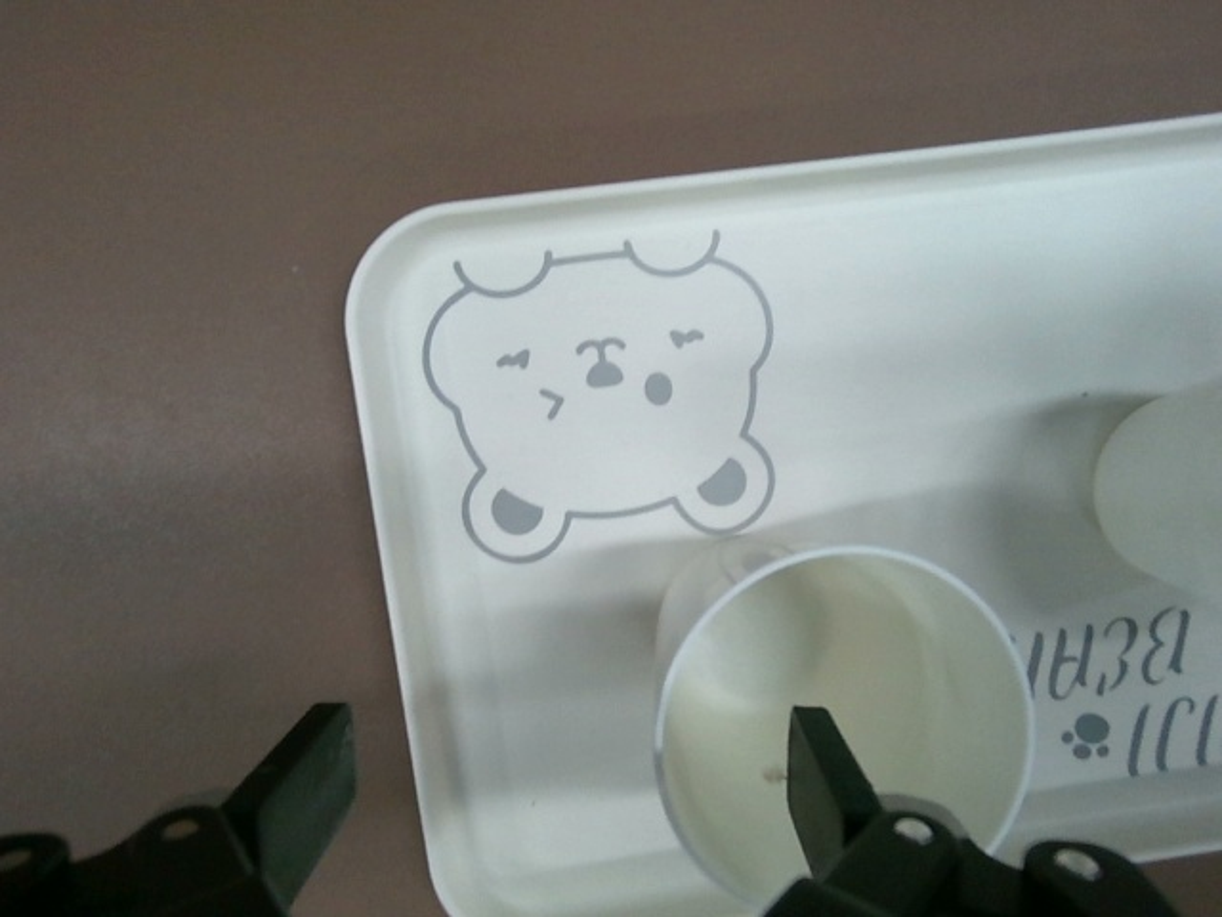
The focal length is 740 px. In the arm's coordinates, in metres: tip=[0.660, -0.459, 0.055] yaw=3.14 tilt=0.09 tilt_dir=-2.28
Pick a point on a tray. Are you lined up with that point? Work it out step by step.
Tray: pixel (892, 352)
Where the gripper would land: (572, 668)
Error right in the image ≈ 0.099 m
Error up in the image ≈ 0.094 m
Image right, in the arm's axes = (cos(yaw), sin(yaw)) = (cos(3.14), sin(3.14)) = (-1.000, 0.002)
Image up, in the arm's axes = (-sin(yaw), cos(yaw)) = (-0.002, -1.000)
Move = error right * image right + error up * image up = 0.099 * (-1.000, 0.002) + 0.094 * (-0.002, -1.000) = (-0.099, -0.094) m
Goal = tip + move = (0.660, -0.459) + (-0.099, -0.094) = (0.561, -0.553) m
Length of the move = sqrt((-0.099)^2 + (-0.094)^2) = 0.137 m
Lined up (within 0.02 m)? 0.137 >= 0.02, so no
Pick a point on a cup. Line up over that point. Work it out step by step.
Cup: pixel (1159, 463)
Where the gripper would land: (572, 668)
Error right in the image ≈ 0.163 m
Error up in the image ≈ 0.059 m
Image right, in the arm's axes = (cos(yaw), sin(yaw)) = (cos(3.14), sin(3.14)) = (-1.000, 0.002)
Image up, in the arm's axes = (-sin(yaw), cos(yaw)) = (-0.002, -1.000)
Move = error right * image right + error up * image up = 0.163 * (-1.000, 0.002) + 0.059 * (-0.002, -1.000) = (-0.163, -0.059) m
Goal = tip + move = (0.660, -0.459) + (-0.163, -0.059) = (0.497, -0.518) m
Length of the move = sqrt((-0.163)^2 + (-0.059)^2) = 0.173 m
Lined up before the move (within 0.02 m)? 0.173 >= 0.02, so no
